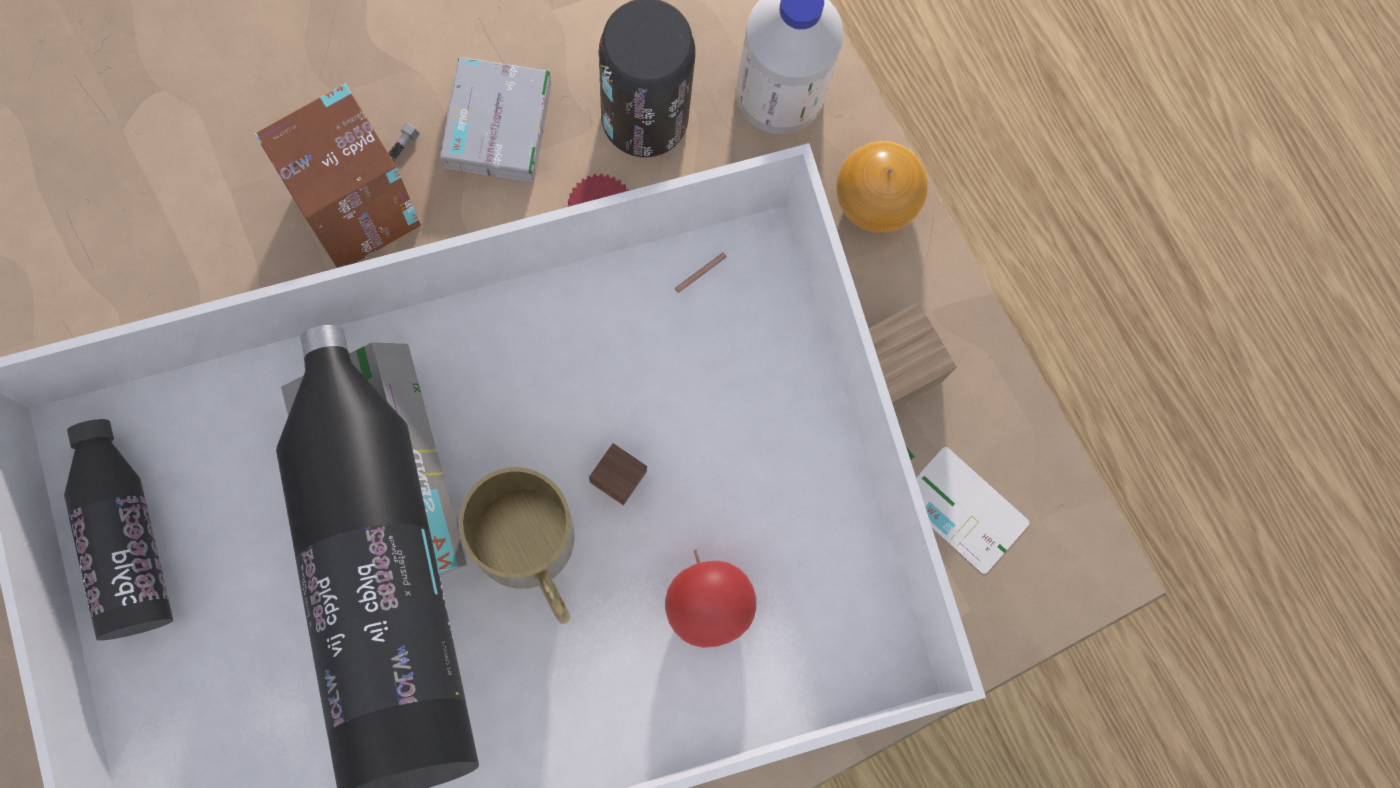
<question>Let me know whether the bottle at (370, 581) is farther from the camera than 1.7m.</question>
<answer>No.</answer>
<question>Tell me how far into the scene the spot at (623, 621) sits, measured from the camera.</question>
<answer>About 1.19m.</answer>
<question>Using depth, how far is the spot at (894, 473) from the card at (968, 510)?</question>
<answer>About 0.11m.</answer>
